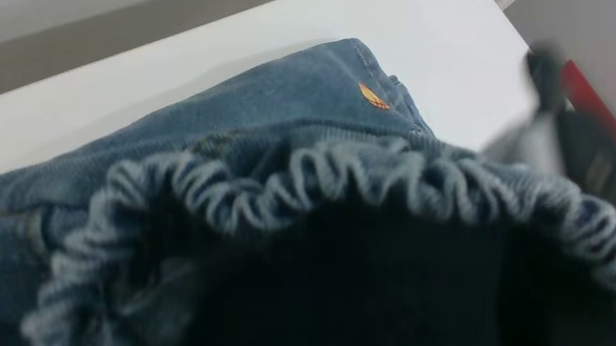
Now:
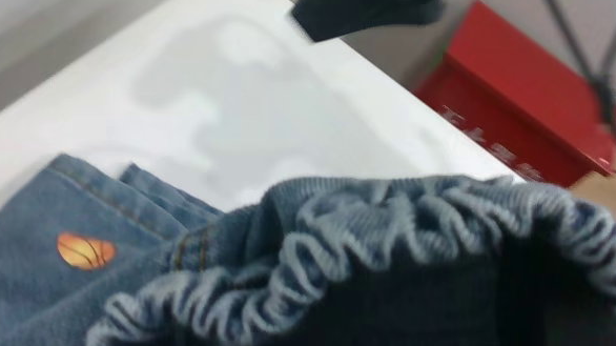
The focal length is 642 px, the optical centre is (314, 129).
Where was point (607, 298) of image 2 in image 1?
on the gripper
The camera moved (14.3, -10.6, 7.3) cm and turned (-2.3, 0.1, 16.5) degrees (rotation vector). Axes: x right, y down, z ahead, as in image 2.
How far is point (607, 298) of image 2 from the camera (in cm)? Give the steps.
Same point in image 1: it moves with the camera, so can't triangulate
Depth by eye ≈ 10.0 cm
